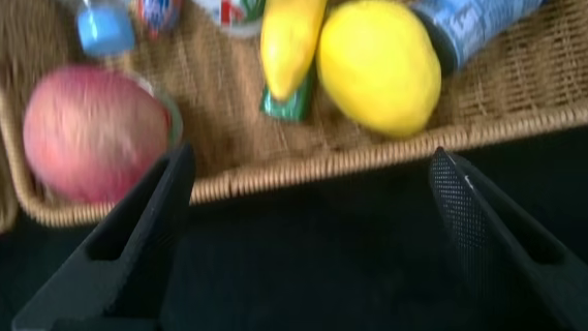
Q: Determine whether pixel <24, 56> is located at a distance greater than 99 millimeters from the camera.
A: Yes.
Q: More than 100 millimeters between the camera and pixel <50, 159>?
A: Yes.
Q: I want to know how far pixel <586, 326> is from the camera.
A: 65 millimeters.
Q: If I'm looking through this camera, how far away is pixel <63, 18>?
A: 253 millimeters.
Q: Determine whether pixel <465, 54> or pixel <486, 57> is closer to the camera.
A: Pixel <465, 54>.
